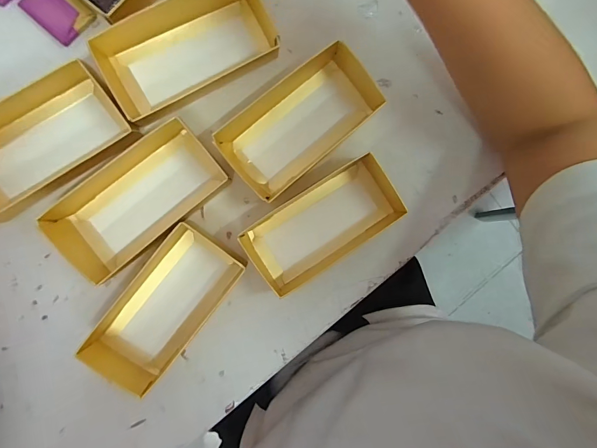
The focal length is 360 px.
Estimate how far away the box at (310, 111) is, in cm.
27.3
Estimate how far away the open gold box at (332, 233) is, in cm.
27.8
